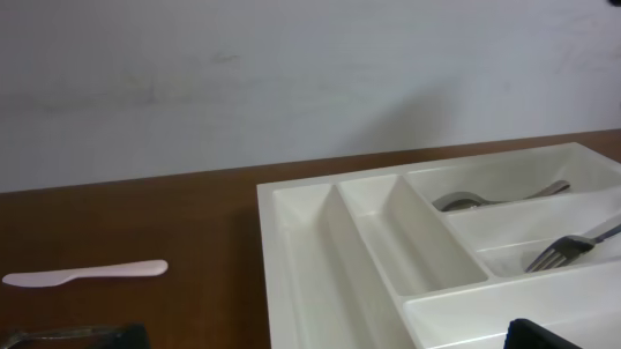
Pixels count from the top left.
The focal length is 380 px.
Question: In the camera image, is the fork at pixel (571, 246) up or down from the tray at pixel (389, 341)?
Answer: up

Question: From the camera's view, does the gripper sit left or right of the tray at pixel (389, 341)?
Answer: left

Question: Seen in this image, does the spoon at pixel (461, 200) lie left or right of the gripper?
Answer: right

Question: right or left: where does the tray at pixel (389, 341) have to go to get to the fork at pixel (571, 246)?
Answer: right

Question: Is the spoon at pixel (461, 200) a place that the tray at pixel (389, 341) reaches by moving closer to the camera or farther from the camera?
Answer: farther

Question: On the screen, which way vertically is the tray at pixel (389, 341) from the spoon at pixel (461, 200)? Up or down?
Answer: down

